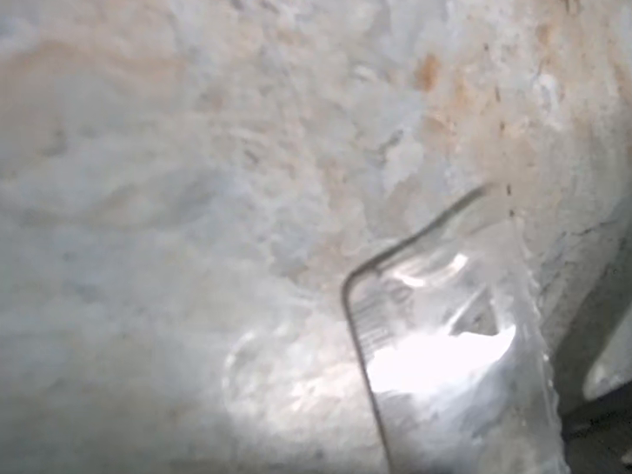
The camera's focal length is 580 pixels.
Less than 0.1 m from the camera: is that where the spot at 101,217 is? Yes
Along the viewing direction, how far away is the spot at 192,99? Close to 0.071 m.
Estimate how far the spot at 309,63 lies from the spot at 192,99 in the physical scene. ~0.015 m
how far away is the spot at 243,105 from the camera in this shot I'd say 0.074 m.
